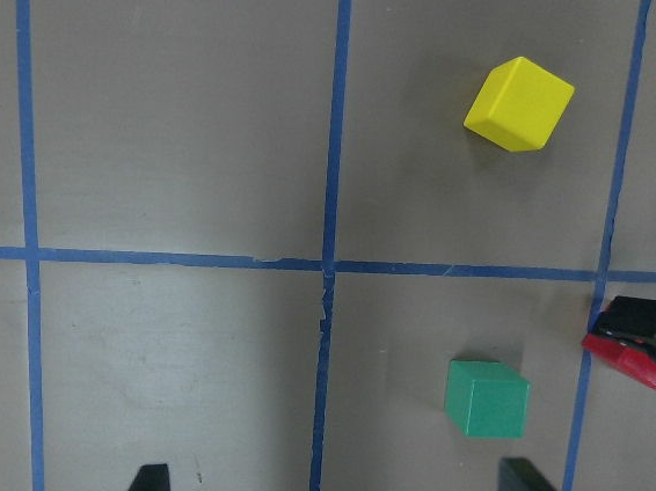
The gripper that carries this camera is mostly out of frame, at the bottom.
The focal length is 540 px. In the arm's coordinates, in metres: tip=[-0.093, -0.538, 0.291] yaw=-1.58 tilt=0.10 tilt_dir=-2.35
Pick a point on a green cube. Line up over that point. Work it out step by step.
Green cube: pixel (487, 394)
Where the gripper would land: (277, 286)
Gap right in the image ≈ 0.165 m
Gap up in the image ≈ -0.082 m
Image right, in the arm's axes = (cos(yaw), sin(yaw)) = (cos(-1.58), sin(-1.58)) = (-0.009, -1.000)
Image up, in the arm's axes = (-sin(yaw), cos(yaw)) = (1.000, -0.009)
Move = gap right * image right + gap up * image up = 0.165 * (-0.009, -1.000) + (-0.082) * (1.000, -0.009) = (-0.083, -0.164) m
Target = tip + move = (-0.093, -0.538) + (-0.083, -0.164) = (-0.176, -0.702) m
Length of the move = sqrt((-0.083)^2 + (-0.164)^2) = 0.184 m
Lined up already (within 0.02 m)? 0.184 >= 0.02, so no
